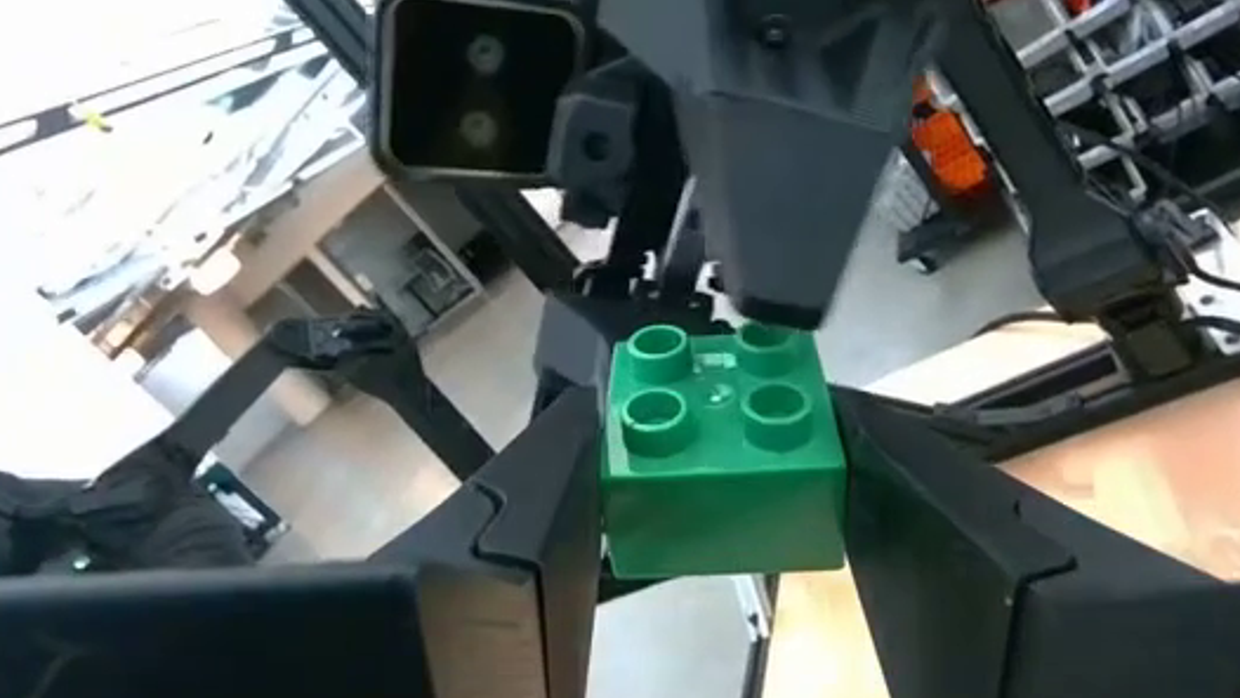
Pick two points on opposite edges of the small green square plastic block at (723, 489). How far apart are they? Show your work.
Actual size ≈ 3.4 cm
Opposite edges: (720, 336), (726, 572)
Size in pixels = √((726 - 720)² + (572 - 336)²) = 236 px
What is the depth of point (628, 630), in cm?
78.5
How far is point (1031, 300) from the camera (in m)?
2.162
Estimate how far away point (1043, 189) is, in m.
0.525
